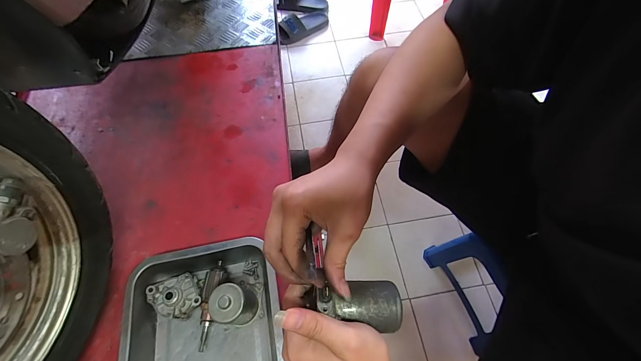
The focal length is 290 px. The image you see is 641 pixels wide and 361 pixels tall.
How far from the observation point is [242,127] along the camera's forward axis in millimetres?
595

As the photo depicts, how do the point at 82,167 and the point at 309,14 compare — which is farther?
the point at 309,14

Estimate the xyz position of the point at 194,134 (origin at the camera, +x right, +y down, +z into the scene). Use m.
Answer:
(-0.254, -0.092, 0.591)

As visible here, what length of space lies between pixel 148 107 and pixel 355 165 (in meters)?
0.546

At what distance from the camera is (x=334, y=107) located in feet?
3.350

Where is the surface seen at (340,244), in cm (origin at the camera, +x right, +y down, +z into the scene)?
(1.8, 5.9, 26.7)

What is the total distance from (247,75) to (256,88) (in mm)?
47

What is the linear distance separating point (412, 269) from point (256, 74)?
0.621 metres

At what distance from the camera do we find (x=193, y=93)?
0.641 metres

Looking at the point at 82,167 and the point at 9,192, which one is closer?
the point at 9,192

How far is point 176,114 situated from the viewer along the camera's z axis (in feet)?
2.022

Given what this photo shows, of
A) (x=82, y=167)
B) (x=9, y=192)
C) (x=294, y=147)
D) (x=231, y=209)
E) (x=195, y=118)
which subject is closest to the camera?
(x=9, y=192)

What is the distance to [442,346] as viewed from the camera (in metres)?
0.699

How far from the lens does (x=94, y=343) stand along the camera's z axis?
427mm

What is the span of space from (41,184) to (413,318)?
75.3cm

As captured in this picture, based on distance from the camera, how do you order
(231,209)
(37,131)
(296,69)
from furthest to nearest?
1. (296,69)
2. (231,209)
3. (37,131)

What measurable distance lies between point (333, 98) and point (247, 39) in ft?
1.322

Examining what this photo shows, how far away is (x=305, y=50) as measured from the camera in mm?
1117

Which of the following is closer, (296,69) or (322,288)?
(322,288)

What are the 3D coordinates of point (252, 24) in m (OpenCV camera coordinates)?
(-0.168, -0.385, 0.724)

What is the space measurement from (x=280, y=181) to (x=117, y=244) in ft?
0.954

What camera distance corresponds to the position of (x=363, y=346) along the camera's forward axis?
0.243m

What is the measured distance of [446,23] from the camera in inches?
12.99
